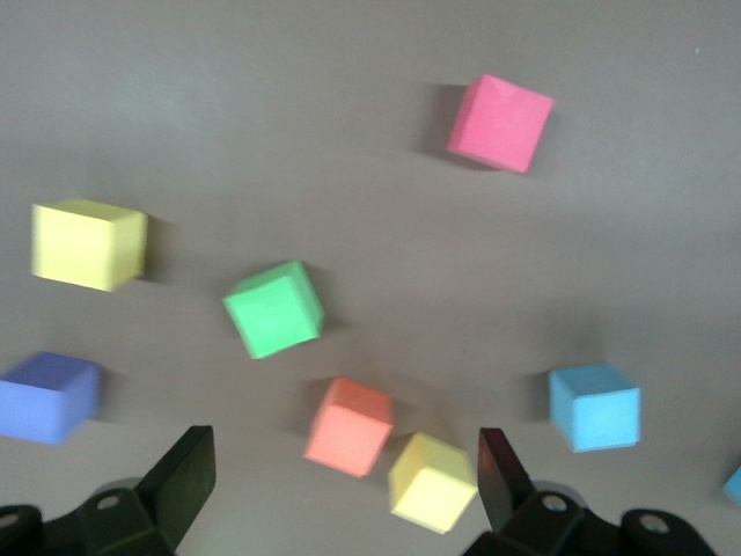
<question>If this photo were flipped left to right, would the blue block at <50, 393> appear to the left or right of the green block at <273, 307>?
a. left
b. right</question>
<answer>b</answer>
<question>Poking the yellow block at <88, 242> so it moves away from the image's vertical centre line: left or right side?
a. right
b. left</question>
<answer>a</answer>
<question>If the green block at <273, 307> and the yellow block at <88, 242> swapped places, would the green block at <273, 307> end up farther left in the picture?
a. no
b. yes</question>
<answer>b</answer>
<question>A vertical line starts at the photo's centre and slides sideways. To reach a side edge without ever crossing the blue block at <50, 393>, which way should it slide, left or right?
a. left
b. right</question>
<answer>b</answer>
